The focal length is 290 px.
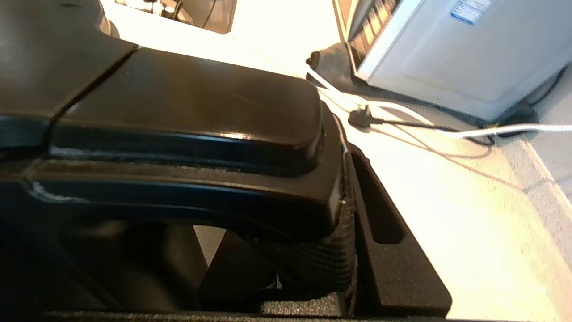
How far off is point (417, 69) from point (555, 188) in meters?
0.325

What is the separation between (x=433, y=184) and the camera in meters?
0.472

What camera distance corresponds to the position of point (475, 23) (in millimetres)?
440

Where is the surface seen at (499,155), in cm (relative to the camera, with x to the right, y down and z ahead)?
(43.9, -1.5, 58.9)

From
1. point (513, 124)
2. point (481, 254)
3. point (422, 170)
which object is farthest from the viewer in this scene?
point (513, 124)

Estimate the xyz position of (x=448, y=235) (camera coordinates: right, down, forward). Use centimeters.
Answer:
(23.7, 10.6, 41.8)

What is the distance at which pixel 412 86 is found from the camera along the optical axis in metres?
0.545

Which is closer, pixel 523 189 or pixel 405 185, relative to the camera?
pixel 405 185

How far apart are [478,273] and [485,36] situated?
14.36 inches

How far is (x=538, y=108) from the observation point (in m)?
0.562

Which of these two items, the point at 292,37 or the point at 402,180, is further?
the point at 292,37

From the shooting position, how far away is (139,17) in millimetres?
421

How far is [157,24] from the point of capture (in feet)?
1.397

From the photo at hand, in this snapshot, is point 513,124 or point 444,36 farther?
point 513,124

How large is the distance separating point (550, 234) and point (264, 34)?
2.003 ft

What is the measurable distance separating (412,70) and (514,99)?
23.5 cm

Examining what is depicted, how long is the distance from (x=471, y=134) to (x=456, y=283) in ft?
0.817

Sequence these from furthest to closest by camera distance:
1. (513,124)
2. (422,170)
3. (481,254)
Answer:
(513,124)
(422,170)
(481,254)

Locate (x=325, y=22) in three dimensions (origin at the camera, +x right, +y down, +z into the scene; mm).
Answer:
(84, -308, 628)

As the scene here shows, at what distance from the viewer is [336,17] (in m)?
0.656

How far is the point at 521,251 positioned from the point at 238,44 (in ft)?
1.833

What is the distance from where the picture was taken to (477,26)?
443 millimetres

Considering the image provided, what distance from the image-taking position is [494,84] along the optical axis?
1.758ft
